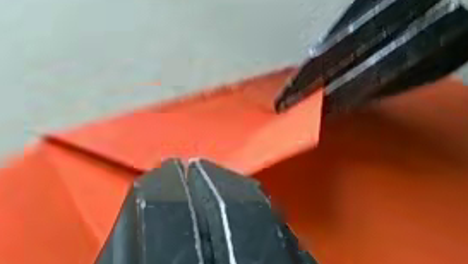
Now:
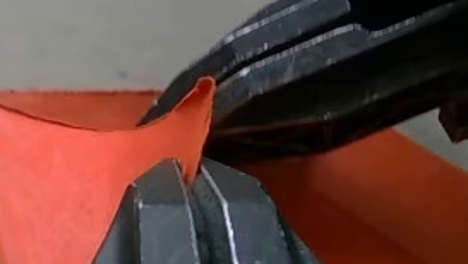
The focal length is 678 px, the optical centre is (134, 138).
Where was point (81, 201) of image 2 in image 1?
hidden
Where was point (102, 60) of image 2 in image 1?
[153, 77]
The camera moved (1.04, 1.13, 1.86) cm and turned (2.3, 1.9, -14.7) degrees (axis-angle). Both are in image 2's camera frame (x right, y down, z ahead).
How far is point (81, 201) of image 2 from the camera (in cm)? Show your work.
Same point in image 1: hidden, so can't triangulate
Estimated depth ≈ 12.7 cm
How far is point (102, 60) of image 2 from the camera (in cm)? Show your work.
Same point in image 1: (153, 77)
Lens distortion: small
Corrected for the turn = (153, 77) rotated by (-2.3, -1.9, 14.7) degrees = (142, 108)
Shift in y = 108 - 60 = 48 px
Pixels from centre = 108 - 138 = -30 px
Depth = (focal length * move down - pixels from centre * move ahead) / shift = (678 * 1.13 - (-30) * 1.86) / 48 = (766.14 - (-55.8)) / 48 = 821.94 / 48 = 17.1 cm
